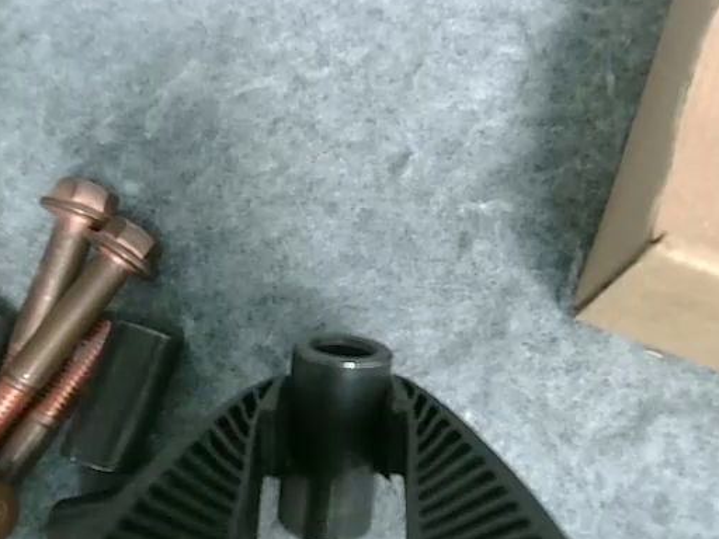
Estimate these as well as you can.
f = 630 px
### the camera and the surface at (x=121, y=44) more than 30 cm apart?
No.

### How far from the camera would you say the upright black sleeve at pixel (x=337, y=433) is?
Approx. 11.7 cm.

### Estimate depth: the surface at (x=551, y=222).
Approx. 16.2 cm.

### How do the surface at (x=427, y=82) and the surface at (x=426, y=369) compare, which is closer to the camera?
The surface at (x=426, y=369).

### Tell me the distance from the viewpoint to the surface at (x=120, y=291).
Approx. 16.4 cm.

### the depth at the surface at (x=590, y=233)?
Approx. 16.0 cm.

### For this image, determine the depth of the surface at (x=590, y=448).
Approx. 14.5 cm.

